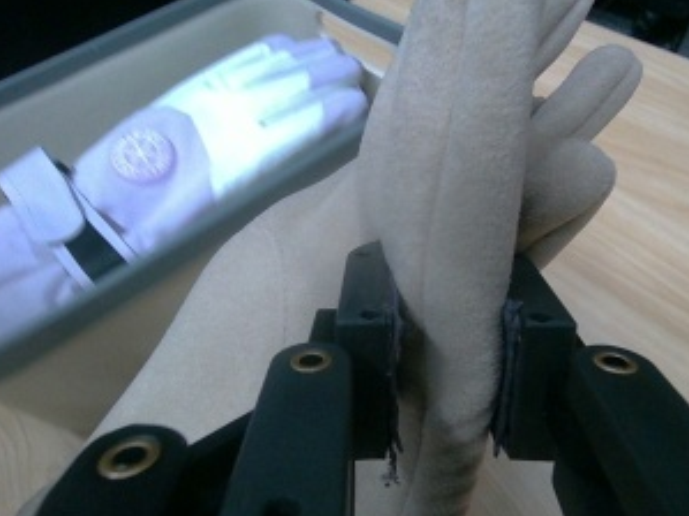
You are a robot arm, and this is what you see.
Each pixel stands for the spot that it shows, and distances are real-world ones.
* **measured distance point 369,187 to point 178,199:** 6.5 inches
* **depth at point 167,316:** 8.8 inches
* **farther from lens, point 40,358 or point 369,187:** point 40,358
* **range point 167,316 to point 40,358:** 1.9 inches
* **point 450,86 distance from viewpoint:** 3.2 inches
